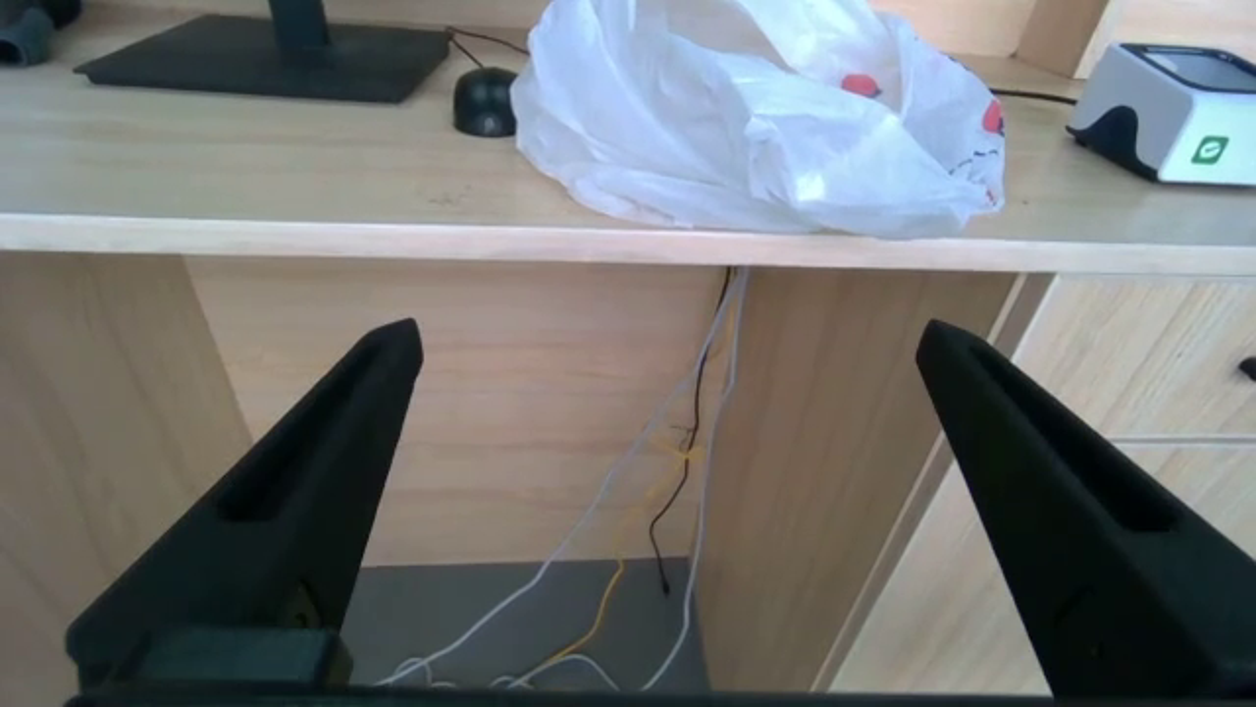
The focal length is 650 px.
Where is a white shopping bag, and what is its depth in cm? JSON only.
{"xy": [756, 108], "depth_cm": 28.9}
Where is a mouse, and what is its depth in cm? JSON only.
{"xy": [485, 99], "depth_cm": 41.6}
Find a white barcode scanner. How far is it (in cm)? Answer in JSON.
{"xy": [1168, 108], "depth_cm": 40.5}
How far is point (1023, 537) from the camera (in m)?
0.097
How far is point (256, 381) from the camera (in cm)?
88.8
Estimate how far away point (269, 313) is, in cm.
82.3
